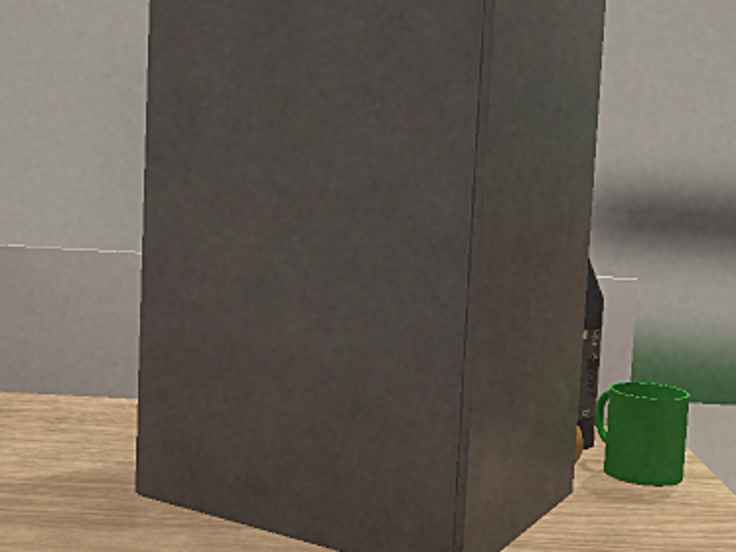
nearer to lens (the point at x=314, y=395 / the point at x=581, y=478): point at x=314, y=395
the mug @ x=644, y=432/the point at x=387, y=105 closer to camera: point at x=387, y=105
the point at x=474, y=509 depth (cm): 72.8
